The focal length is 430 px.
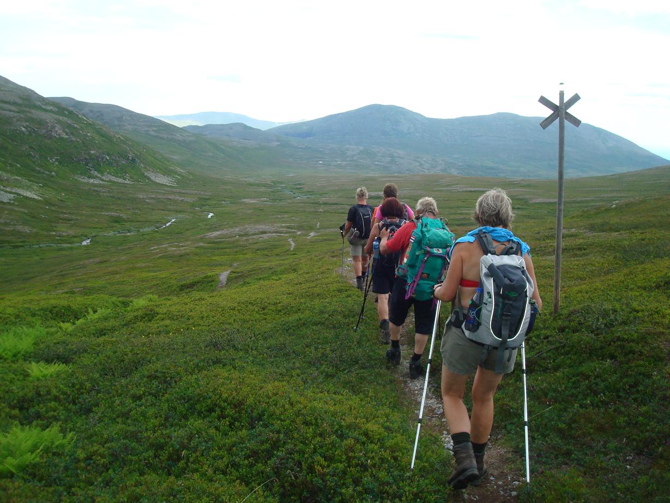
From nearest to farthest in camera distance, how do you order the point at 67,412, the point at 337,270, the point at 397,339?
the point at 67,412 → the point at 397,339 → the point at 337,270

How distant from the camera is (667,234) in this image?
71.1 ft

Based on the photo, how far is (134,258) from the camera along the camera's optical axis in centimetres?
6525

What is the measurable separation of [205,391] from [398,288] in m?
4.76

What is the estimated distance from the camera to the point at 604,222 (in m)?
29.8

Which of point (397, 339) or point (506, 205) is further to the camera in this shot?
point (397, 339)

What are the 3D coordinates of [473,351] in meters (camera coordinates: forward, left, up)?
(5.92, -1.93, -1.38)

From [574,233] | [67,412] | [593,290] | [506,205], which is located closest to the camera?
[506,205]

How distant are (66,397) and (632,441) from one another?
1096 centimetres

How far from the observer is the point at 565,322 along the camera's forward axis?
409 inches

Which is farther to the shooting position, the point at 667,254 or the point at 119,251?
the point at 119,251

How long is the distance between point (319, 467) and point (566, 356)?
6110 millimetres

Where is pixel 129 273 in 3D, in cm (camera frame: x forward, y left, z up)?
(4900, 2367, -254)

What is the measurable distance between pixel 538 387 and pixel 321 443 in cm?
474

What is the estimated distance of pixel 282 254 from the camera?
168 feet

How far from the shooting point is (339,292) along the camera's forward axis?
17.5 metres

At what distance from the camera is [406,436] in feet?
24.2

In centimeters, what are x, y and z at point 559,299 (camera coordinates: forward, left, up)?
(1145, -605, -128)

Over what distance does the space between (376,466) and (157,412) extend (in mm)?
4615

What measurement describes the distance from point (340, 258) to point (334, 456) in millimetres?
24456

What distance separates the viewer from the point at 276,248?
5925cm

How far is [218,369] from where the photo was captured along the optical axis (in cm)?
1007

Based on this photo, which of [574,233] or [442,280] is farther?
[574,233]
